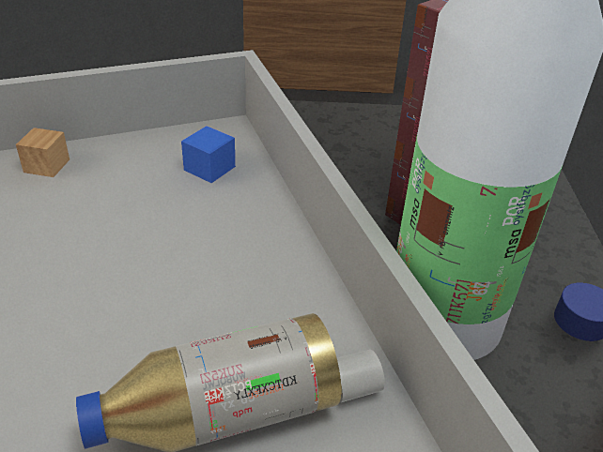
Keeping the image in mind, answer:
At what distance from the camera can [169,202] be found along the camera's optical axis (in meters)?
0.582

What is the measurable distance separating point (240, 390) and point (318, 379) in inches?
1.87

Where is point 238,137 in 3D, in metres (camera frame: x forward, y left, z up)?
(0.675, 0.068, 0.096)

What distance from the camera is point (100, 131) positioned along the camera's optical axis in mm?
663

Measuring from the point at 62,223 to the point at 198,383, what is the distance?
0.261 metres

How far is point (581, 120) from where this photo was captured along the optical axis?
2.293 m

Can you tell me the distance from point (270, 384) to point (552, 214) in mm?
355

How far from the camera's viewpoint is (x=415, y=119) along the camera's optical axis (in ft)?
1.662

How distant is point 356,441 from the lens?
40.1 cm

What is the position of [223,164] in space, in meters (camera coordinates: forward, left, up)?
(0.609, 0.076, 0.060)

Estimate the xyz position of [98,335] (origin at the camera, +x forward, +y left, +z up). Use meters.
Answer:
(0.457, 0.148, -0.080)

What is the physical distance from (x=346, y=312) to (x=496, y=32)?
24.5cm

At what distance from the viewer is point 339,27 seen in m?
2.236

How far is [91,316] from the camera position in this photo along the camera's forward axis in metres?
0.470

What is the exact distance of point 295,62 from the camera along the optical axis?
2.325 meters

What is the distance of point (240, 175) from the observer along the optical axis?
619 millimetres

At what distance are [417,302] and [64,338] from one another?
25.3cm
